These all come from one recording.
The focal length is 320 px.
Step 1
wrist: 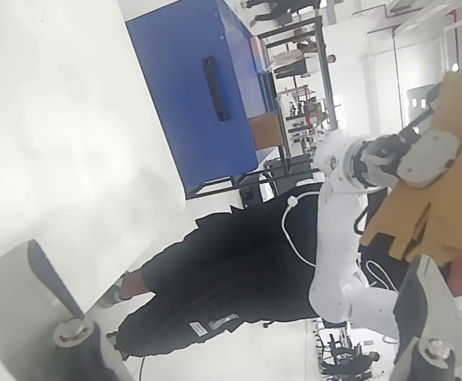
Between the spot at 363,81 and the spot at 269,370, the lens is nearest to the spot at 269,370.
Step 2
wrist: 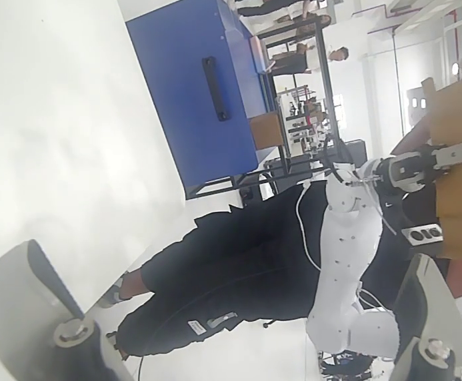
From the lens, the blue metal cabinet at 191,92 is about 0.805 meters away.
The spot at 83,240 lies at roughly 0.411 meters from the camera.
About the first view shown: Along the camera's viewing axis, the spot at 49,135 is 0.411 meters out.
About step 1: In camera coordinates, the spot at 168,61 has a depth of 0.804 meters.
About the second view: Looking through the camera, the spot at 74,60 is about 0.494 meters away.
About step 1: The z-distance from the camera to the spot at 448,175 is 0.265 meters.
